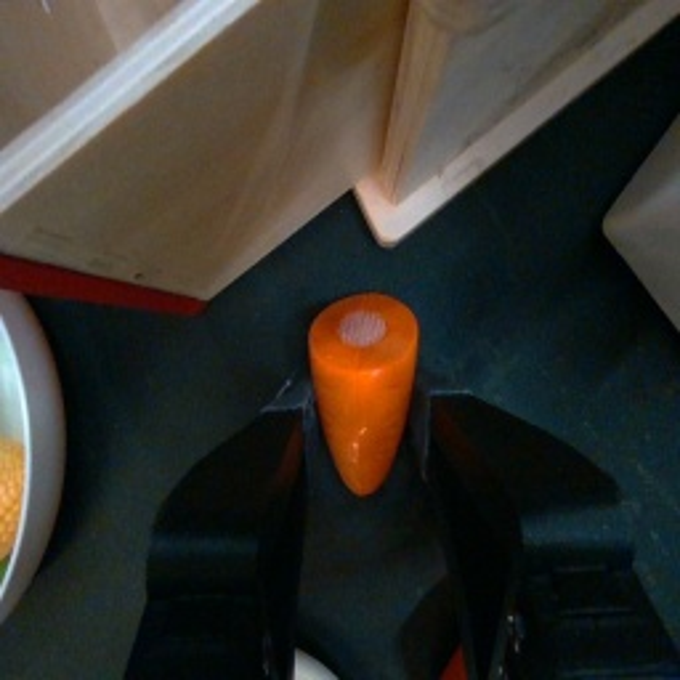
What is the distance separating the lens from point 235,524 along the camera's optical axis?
7.3 cm

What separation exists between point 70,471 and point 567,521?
6.37 inches

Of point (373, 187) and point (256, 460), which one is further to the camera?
point (373, 187)

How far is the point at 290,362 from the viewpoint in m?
0.15

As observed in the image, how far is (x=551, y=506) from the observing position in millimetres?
72

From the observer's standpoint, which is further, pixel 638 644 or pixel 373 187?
pixel 373 187

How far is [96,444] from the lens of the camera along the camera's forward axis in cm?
15.3

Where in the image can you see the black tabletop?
(160,399)

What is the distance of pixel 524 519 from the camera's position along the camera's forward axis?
7.1 cm

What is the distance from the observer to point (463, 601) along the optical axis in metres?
0.10

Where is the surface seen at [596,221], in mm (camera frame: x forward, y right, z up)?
(148, 91, 31)

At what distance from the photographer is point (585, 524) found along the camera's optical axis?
7.1cm

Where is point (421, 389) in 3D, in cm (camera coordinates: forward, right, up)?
(12.4, 2.3, -1.1)

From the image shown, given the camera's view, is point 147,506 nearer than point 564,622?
No

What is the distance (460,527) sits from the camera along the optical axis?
0.11 meters

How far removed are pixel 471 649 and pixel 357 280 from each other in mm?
92
